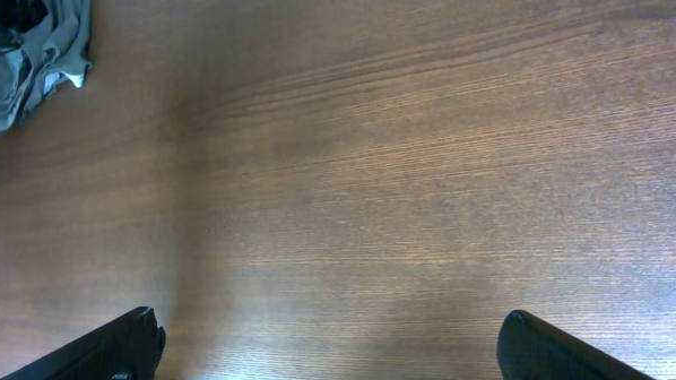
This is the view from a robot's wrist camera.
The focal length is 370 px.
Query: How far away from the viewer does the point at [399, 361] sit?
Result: 33.5 cm
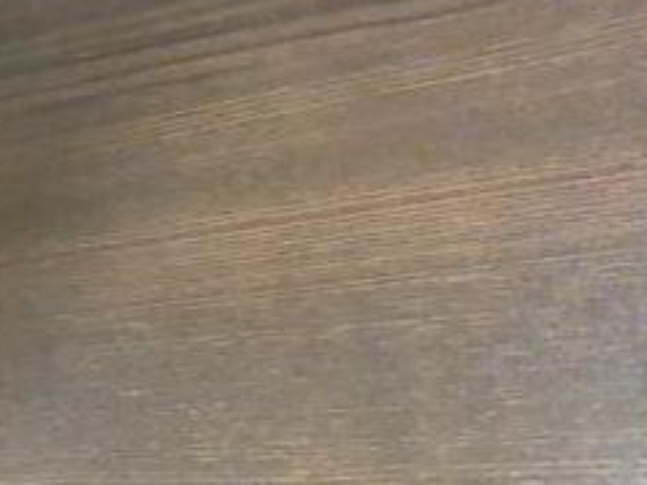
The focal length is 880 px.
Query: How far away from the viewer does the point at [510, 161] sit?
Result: 35.6 cm
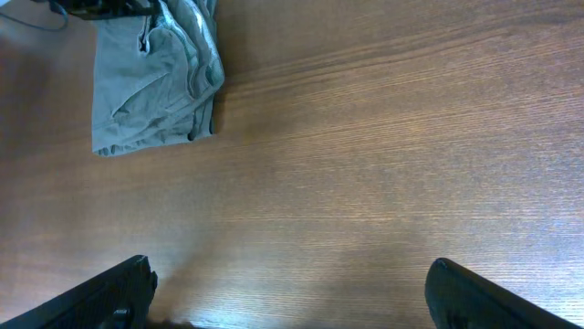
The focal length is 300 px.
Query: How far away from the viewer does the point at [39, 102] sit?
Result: 65.1 cm
